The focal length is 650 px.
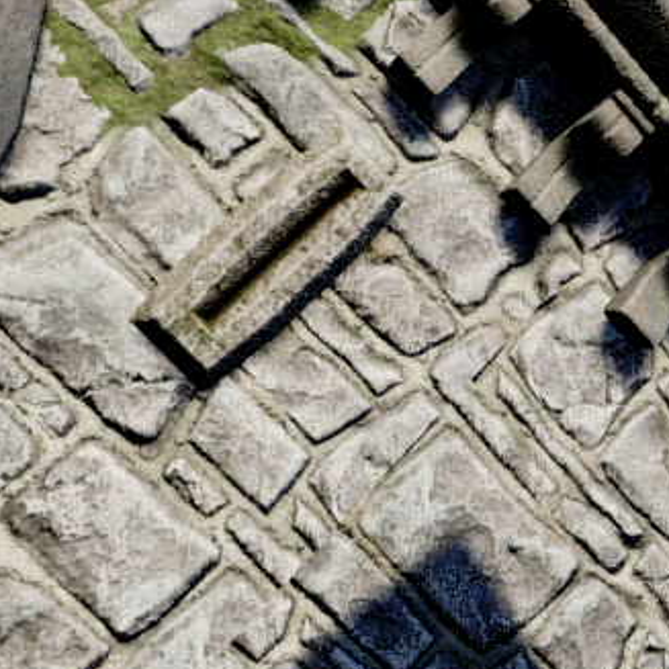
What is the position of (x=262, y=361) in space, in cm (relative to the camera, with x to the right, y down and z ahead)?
(-37, 12, 364)

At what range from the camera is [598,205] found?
3.92m

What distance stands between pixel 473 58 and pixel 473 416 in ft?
6.89

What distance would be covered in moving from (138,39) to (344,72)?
3.71 ft

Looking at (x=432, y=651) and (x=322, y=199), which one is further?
(x=432, y=651)

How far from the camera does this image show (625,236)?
3995 millimetres

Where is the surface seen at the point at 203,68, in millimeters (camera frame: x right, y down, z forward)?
(-712, -1468, 3483)

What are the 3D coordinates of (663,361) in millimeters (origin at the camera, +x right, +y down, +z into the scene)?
(2110, 157, 4083)

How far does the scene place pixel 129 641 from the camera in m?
3.62

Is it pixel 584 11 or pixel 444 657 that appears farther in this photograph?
pixel 444 657

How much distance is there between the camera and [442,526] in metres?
3.90

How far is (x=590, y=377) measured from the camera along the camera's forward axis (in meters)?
4.01

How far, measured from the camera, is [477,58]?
3609 millimetres

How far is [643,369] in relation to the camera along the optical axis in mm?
4063

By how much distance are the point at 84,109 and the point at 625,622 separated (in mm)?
4291

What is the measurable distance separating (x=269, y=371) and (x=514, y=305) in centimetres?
149

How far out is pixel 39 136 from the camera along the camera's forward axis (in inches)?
133

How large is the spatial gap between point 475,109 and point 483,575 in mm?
2734

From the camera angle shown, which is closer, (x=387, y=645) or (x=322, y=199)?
(x=322, y=199)

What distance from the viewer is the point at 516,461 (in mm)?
3953

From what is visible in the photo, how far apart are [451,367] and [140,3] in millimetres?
2654
